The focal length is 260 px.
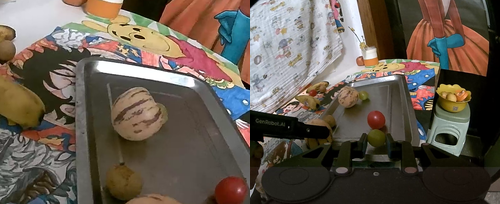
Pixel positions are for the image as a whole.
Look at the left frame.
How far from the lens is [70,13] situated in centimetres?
54.3

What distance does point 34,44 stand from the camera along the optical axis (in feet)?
1.223

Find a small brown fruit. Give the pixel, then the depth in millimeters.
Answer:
[123, 182], 184 millimeters

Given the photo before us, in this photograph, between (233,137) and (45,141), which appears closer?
(45,141)

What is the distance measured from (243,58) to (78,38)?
0.616m

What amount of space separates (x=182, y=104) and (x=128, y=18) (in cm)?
34.7

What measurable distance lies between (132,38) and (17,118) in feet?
1.158

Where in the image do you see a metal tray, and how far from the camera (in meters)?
[86,138], 0.223 meters

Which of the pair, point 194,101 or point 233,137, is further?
point 194,101

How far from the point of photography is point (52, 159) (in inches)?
8.07

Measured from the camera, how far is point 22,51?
0.345 m

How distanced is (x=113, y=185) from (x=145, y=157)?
6.4cm

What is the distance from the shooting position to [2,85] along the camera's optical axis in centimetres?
22.0

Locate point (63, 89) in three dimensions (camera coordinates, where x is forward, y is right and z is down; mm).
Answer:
(297, -71, -16)

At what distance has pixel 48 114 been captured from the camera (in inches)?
9.95

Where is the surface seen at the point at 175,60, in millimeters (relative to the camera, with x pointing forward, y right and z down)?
(466, 91, -78)

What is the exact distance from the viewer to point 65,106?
0.892ft

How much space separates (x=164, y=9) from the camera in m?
0.828

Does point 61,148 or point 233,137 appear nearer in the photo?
point 61,148

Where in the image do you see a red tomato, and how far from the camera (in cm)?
(231, 192), 20.3 cm
